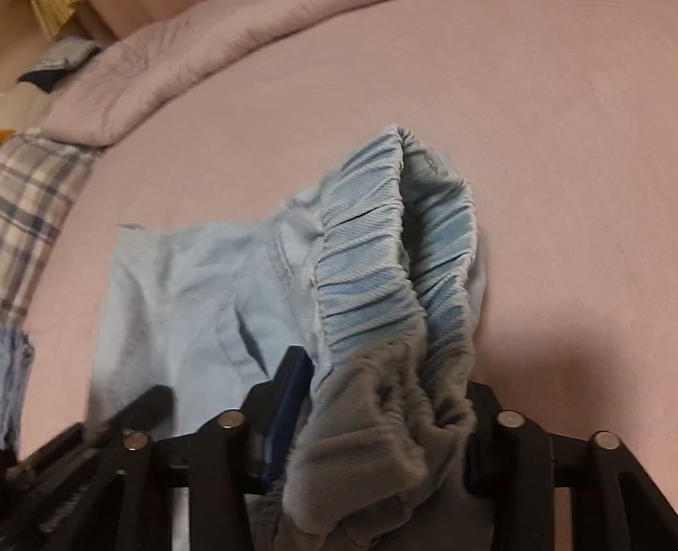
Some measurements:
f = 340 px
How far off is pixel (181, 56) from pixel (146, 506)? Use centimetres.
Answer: roughly 69.9 cm
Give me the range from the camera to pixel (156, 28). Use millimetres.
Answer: roughly 757 mm
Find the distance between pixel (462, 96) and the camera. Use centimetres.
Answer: roughly 18.8 cm
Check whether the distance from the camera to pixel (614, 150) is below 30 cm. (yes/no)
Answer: yes
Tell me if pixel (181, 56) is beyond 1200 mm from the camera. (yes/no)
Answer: no
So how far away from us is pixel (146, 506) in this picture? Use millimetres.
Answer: roughly 46 mm
